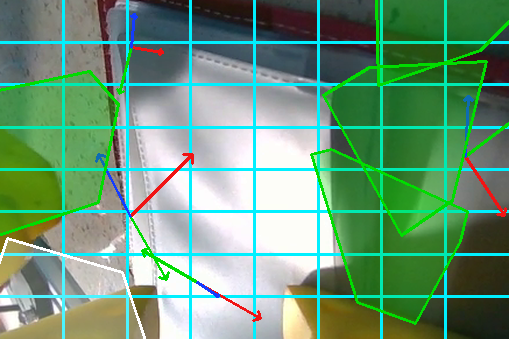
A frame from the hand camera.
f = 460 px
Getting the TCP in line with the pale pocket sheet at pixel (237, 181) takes 3 mm to the right and 22 mm up.
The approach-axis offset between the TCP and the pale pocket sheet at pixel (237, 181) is 13 mm.
